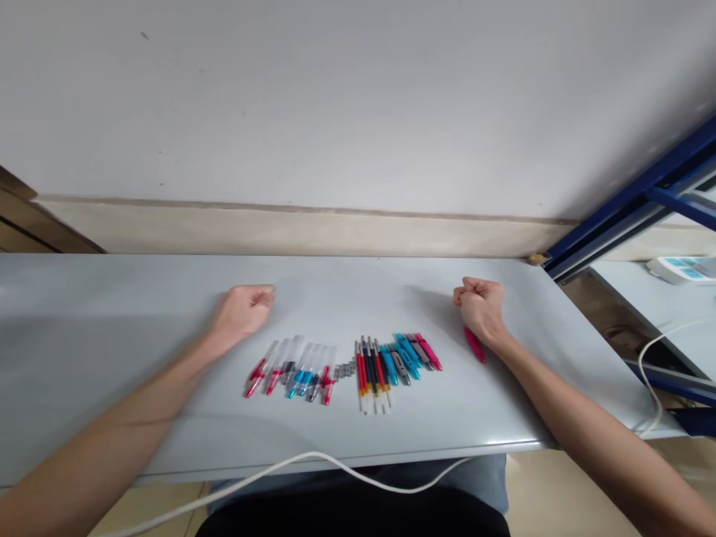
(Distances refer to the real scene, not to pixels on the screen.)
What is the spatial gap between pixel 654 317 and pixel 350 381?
577 mm

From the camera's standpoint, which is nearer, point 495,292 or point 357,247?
point 495,292

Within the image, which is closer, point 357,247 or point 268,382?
point 268,382

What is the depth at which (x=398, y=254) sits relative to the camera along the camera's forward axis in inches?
19.63

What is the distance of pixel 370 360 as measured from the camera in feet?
1.07

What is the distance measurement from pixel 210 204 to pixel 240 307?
24.8cm

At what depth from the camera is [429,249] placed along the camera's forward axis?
0.48 metres

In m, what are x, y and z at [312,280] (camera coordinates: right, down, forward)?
(-0.081, 0.029, 0.449)

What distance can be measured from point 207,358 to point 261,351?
0.06 m

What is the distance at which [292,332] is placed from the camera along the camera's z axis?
366 millimetres

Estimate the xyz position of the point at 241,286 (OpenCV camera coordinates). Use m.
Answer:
(-0.153, 0.032, 0.330)

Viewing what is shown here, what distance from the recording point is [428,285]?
1.455ft

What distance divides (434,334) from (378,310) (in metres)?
0.10

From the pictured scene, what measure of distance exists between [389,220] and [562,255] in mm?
385

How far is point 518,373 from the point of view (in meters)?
0.29

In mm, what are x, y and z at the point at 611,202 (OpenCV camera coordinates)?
(420, -145, 354)

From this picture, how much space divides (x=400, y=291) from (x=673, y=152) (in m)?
0.46

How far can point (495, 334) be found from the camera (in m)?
0.30

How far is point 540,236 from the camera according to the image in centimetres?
44.3

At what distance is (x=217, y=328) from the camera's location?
0.31 meters
